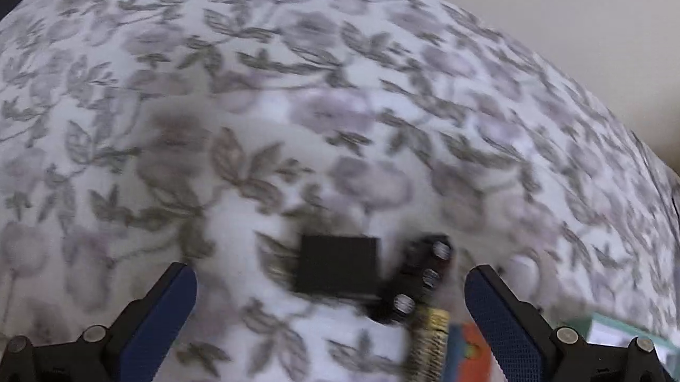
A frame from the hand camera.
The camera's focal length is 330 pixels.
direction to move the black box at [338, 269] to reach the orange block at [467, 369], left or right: right
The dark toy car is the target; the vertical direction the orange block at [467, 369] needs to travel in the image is up.
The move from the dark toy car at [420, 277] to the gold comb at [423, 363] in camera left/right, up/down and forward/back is 0.3 centimeters to the right, 5.6 centimeters down and 1.5 centimeters back.
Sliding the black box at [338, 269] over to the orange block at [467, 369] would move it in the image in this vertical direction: down.
